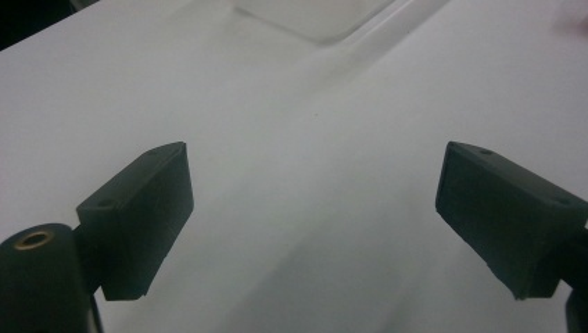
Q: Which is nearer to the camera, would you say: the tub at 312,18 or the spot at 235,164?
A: The spot at 235,164.
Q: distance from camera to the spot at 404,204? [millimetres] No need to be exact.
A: About 132 mm.
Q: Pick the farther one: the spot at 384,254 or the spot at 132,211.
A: The spot at 384,254.
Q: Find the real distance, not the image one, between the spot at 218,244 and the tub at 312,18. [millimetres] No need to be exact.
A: About 179 mm.
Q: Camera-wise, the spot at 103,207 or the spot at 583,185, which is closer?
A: The spot at 103,207.
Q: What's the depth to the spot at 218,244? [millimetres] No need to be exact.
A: About 137 mm.
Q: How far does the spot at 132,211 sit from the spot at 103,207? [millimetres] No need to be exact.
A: About 6 mm.
